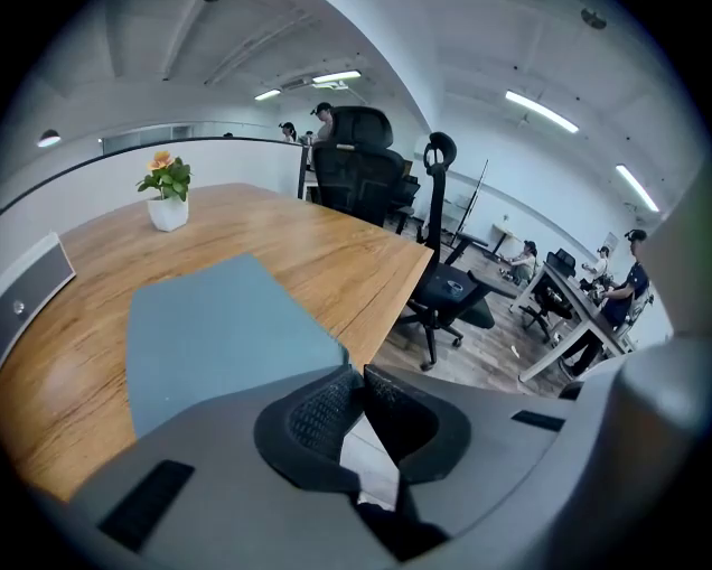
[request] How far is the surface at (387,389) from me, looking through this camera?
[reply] 7.6 centimetres.
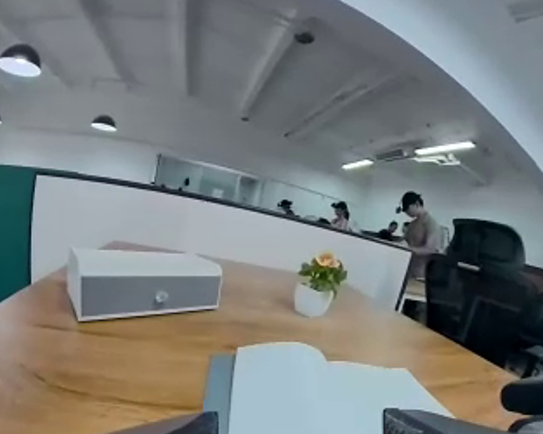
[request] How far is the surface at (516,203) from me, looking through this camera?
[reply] 355.5 centimetres.
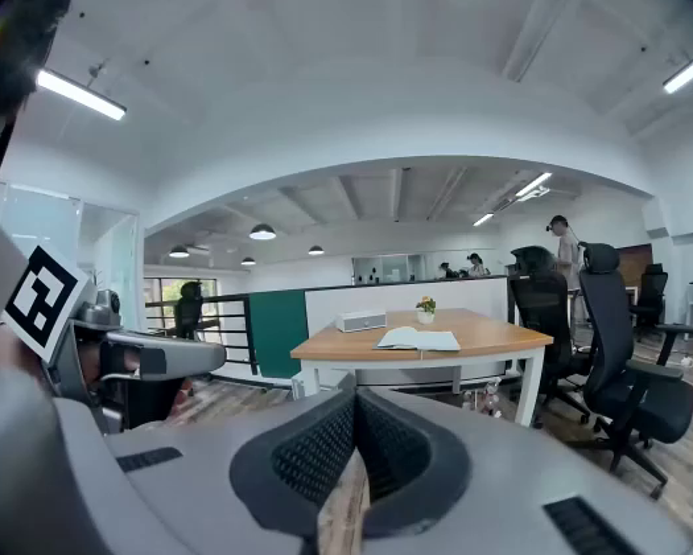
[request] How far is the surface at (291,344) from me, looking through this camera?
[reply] 191.5 centimetres.
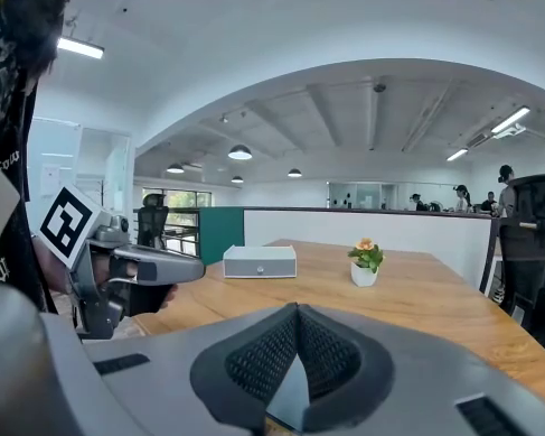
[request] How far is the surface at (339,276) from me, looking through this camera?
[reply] 56.7 centimetres.
